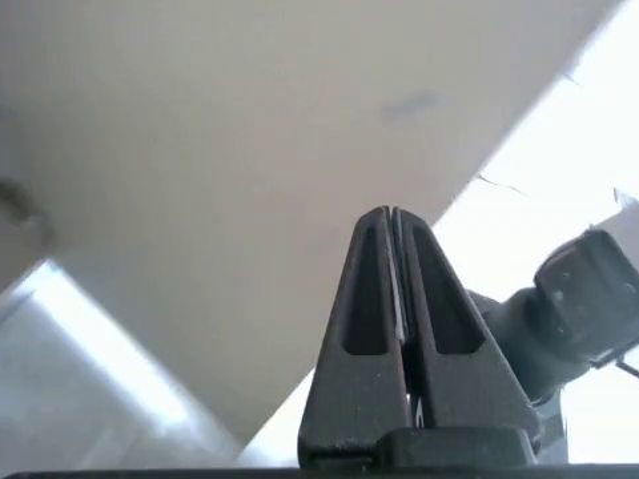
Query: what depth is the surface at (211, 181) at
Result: That's 43.8 cm.
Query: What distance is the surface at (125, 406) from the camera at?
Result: About 65.9 cm.
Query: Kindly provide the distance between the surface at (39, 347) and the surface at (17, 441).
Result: roughly 12.7 cm
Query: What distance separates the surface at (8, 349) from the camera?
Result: The camera is 65.3 cm from the surface at (8, 349).
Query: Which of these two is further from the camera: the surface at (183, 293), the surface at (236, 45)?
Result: I think the surface at (183, 293).
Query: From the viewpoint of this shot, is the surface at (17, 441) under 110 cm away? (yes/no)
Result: yes
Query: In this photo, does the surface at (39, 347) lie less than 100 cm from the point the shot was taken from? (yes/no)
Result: yes
